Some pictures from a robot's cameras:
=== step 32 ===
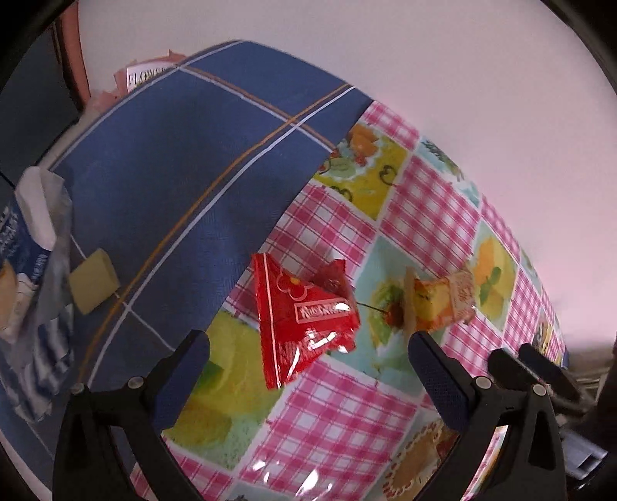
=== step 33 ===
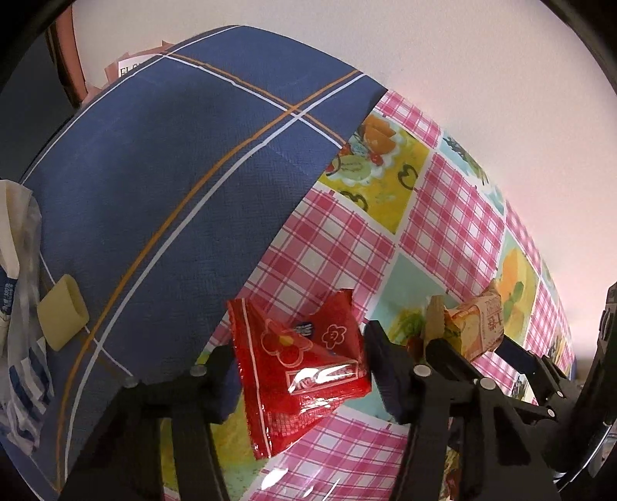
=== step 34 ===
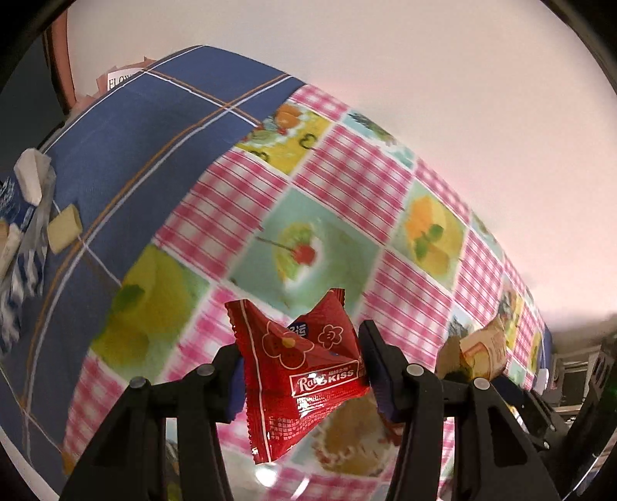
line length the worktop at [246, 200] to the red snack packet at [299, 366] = 170mm
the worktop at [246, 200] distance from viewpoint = 211mm
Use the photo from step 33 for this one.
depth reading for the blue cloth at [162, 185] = 130mm
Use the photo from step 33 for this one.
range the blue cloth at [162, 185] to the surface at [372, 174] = 158mm
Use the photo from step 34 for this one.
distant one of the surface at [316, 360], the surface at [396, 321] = The surface at [396, 321]
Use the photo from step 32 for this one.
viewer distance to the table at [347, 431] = 156mm
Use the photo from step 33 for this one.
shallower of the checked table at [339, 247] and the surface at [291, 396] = The surface at [291, 396]
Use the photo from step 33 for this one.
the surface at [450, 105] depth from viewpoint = 187mm
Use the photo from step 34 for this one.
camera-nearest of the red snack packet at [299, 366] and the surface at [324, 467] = The red snack packet at [299, 366]
